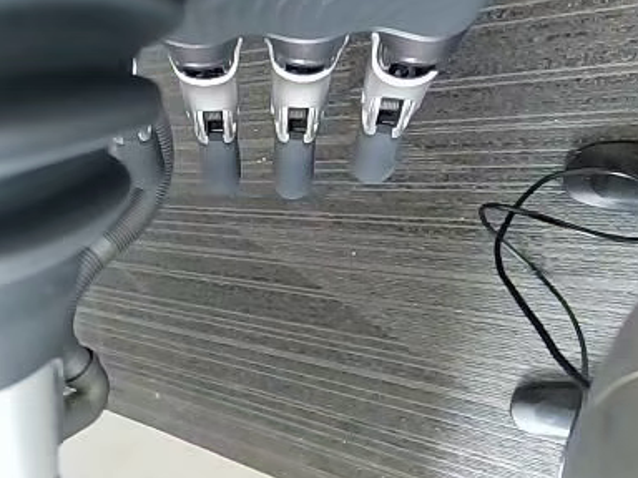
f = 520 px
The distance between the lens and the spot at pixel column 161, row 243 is 33.5 inches.
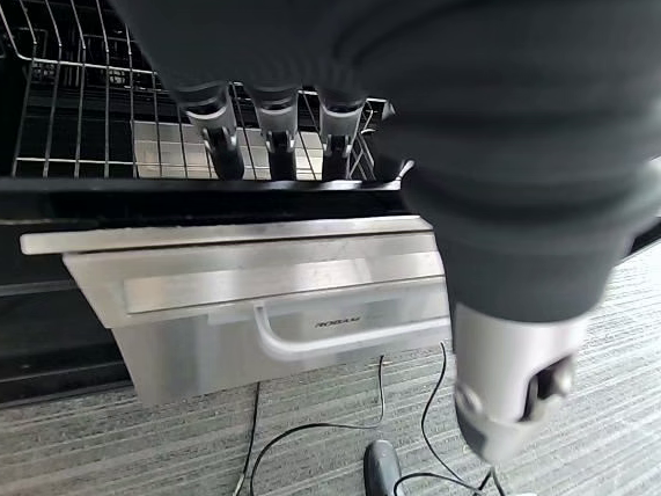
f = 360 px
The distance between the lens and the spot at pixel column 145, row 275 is 5.5 inches.
